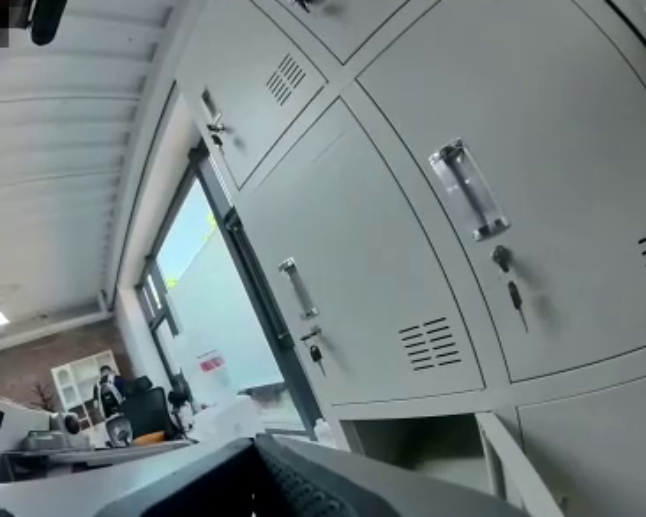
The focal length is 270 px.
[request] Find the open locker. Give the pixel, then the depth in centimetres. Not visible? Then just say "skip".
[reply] (x=420, y=449), 55 cm
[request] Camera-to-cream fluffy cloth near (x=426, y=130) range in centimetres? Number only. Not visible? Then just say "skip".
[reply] skip
